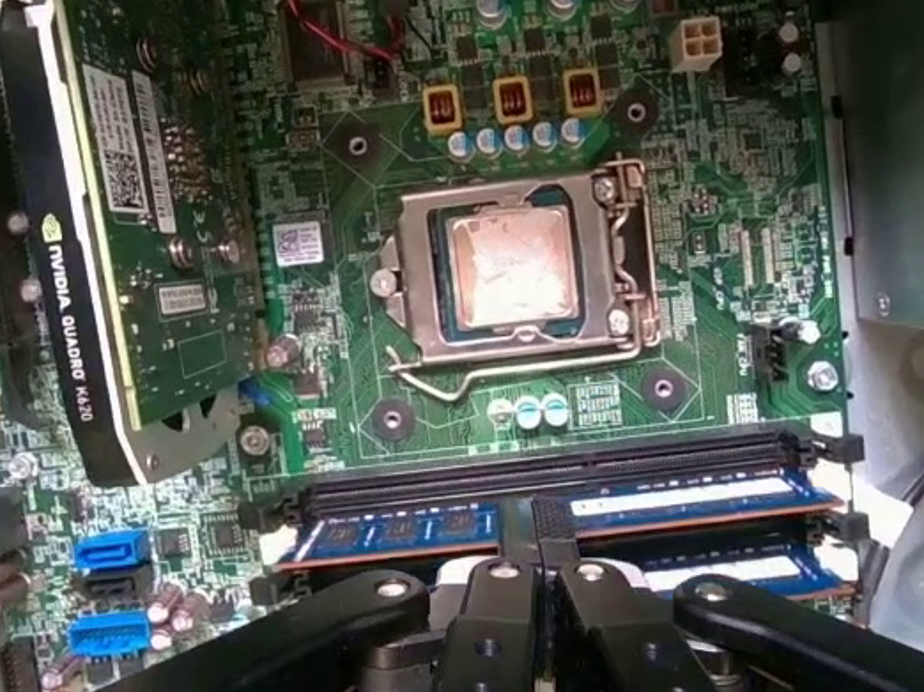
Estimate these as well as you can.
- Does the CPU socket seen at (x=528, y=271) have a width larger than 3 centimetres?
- Yep.
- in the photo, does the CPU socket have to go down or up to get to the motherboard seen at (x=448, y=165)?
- Up.
